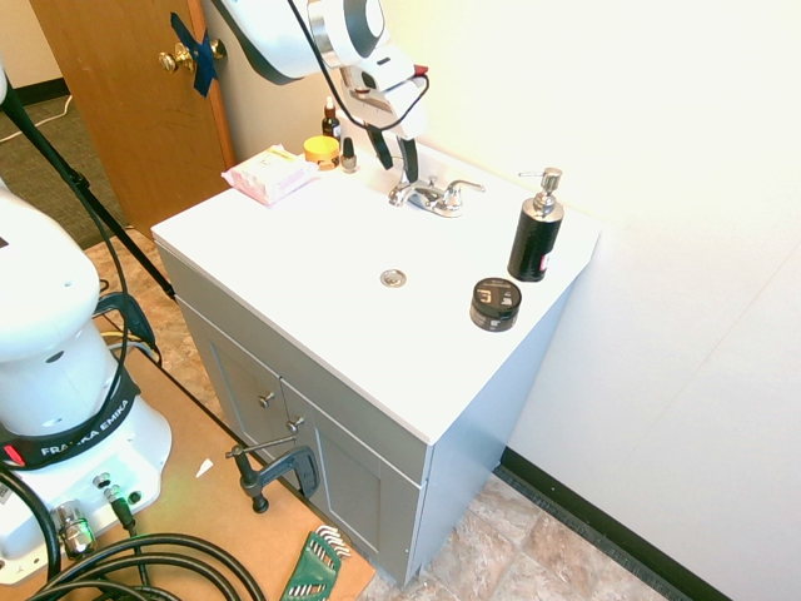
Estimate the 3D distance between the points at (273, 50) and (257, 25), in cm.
3.3
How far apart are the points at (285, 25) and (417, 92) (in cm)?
20.0
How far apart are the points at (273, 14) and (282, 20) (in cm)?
1.6
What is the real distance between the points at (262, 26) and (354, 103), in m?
0.243
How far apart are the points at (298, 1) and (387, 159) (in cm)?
31.9
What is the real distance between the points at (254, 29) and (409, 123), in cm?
23.9
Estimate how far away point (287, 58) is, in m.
0.646
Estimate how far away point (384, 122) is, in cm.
78.4
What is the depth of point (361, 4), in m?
0.609
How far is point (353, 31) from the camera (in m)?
0.614
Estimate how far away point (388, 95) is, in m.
0.710
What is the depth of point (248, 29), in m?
0.614
